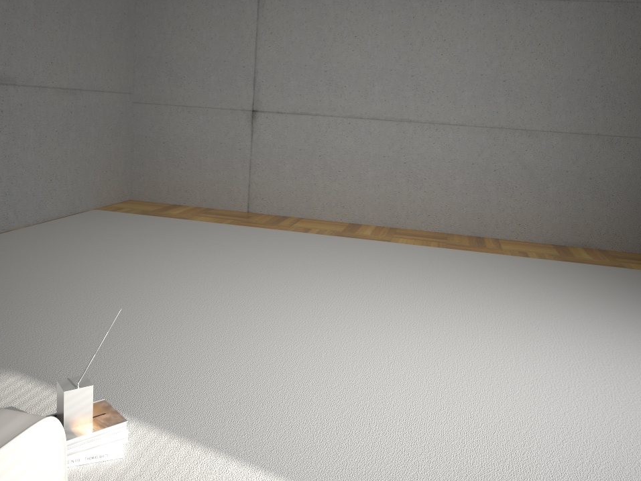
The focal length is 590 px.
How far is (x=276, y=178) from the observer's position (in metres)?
6.27

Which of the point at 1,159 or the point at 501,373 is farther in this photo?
the point at 1,159

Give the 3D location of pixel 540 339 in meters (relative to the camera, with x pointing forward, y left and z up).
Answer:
(3.28, -1.20, -0.53)

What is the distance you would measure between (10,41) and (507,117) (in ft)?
14.5

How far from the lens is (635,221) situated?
558cm

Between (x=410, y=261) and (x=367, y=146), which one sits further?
(x=367, y=146)

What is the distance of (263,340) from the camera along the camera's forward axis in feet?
9.89

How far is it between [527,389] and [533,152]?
139 inches

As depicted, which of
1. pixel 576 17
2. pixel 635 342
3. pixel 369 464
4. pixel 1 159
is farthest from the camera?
pixel 576 17

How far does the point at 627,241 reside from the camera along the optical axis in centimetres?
564

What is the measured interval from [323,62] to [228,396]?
4.26 meters

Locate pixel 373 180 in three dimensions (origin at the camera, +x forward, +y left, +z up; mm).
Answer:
(6050, -540, 613)

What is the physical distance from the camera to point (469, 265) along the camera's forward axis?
4.75 metres

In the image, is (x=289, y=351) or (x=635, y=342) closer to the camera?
(x=289, y=351)

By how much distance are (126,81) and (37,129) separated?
1487 mm

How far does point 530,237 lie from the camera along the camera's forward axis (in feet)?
19.1

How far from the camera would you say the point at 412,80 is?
5761 millimetres

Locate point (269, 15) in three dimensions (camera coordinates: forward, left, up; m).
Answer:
(5.93, 0.53, 2.31)

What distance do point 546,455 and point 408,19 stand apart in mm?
4550

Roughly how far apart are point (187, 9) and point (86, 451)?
5234 millimetres

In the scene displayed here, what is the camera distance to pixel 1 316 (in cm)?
309

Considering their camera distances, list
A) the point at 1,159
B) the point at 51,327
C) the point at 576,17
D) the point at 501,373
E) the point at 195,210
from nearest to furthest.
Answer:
1. the point at 501,373
2. the point at 51,327
3. the point at 1,159
4. the point at 576,17
5. the point at 195,210

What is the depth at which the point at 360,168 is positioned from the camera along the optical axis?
19.9ft
